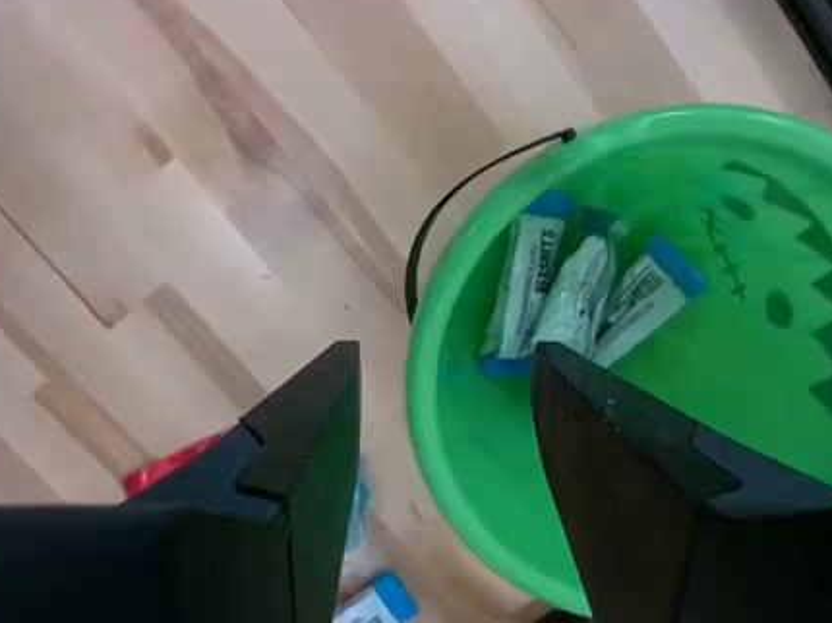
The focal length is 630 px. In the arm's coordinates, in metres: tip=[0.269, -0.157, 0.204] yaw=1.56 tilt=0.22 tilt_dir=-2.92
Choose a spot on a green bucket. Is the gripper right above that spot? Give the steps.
Green bucket: pixel (716, 372)
Spot straight below the gripper: (453, 297)
Error right in the picture ≈ 0.120 m
Error up in the picture ≈ -0.050 m
Picture right, in the arm's axes = (cos(yaw), sin(yaw)) = (cos(1.56), sin(1.56)) = (0.011, 1.000)
Picture up, in the arm's axes = (-sin(yaw), cos(yaw)) = (-1.000, 0.011)
Move = error right × picture right + error up × picture up = 0.120 × (0.011, 1.000) + (-0.050) × (-1.000, 0.011) = (0.051, 0.119) m
Goal = tip + move = (0.269, -0.157) + (0.051, 0.119) = (0.320, -0.038) m
Distance to move = √(0.051² + 0.119²) = 0.129 m
Lined up (within 0.02 m)? 0.129 ≥ 0.02, so no
